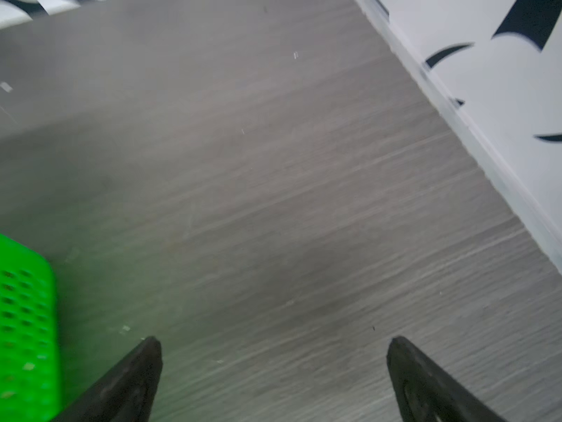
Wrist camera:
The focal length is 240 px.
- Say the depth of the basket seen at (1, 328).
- Roughly 0.130 m.
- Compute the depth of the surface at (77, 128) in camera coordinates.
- Roughly 0.232 m.
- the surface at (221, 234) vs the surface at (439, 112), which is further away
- The surface at (439, 112).
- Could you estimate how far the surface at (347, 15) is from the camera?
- Roughly 0.277 m.
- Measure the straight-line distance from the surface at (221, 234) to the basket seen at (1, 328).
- Roughly 0.129 m.
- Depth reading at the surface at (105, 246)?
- Roughly 0.187 m.
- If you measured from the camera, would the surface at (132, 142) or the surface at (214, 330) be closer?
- The surface at (214, 330).
